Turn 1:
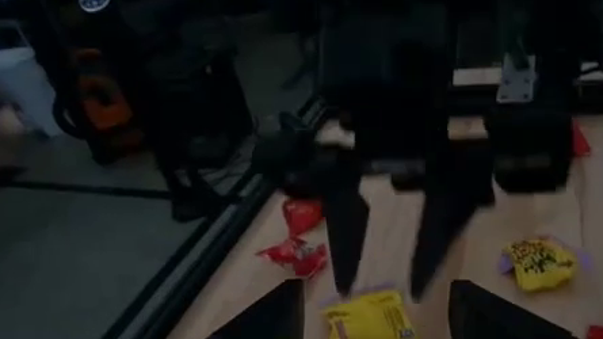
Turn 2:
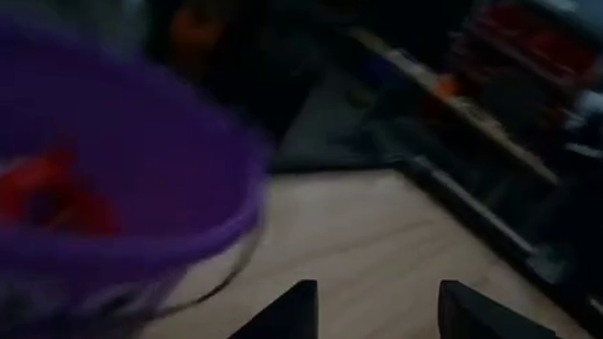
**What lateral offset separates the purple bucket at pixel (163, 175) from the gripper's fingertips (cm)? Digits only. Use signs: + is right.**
-11.0

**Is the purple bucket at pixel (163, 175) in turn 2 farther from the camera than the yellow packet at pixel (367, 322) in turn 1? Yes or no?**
no

